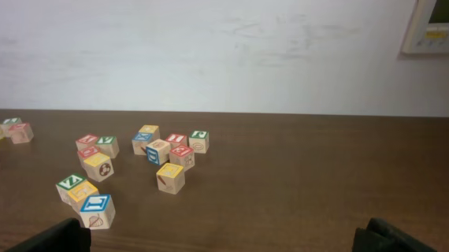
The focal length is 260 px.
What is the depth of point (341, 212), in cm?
33.1
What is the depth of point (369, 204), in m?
0.34
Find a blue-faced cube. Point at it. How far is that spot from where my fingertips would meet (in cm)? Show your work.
Where the fingertips would meet: pixel (207, 234), depth: about 9.5 cm
Blue-faced cube: pixel (97, 213), depth: about 30.3 cm
Forward = object depth - fingertip depth = 30.3 - 9.5 = 20.8 cm
Right of the fingertips: about -13.2 cm
Down from the fingertips: about 5.1 cm
Total distance = sqrt(forward^2 + right^2 + down^2) = sqrt(20.8^2 + (-13.2)^2 + 5.1^2) = 25.2 cm
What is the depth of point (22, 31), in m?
0.58
